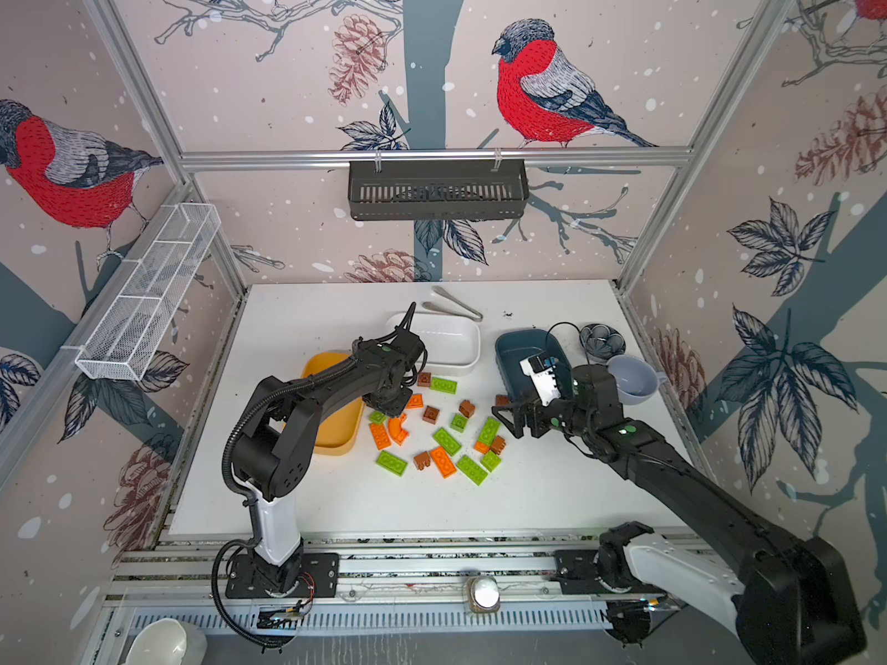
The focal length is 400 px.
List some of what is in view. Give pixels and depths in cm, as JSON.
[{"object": "metal tongs", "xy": [449, 303], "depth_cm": 121.4}, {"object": "white wire mesh shelf", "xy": [147, 290], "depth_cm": 80.6}, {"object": "round silver button", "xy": [484, 591], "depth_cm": 63.5}]
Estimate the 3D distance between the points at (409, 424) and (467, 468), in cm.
16.6
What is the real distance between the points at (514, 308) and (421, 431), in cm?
48.5
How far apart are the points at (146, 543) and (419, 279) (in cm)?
94.6
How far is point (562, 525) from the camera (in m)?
0.81
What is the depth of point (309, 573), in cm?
74.1
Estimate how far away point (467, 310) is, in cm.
119.5
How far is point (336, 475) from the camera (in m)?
0.87
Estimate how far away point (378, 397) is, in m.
0.80
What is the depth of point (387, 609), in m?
0.71
